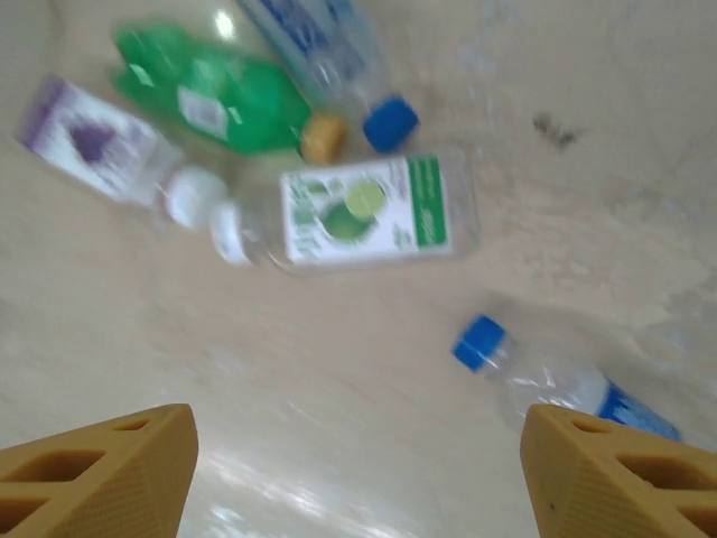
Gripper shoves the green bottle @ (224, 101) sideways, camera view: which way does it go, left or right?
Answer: left
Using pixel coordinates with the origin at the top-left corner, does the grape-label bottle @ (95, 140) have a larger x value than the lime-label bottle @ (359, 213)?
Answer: no
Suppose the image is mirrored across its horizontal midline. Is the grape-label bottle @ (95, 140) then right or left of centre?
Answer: left
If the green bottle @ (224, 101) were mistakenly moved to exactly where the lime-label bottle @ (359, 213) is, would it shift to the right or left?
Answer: right
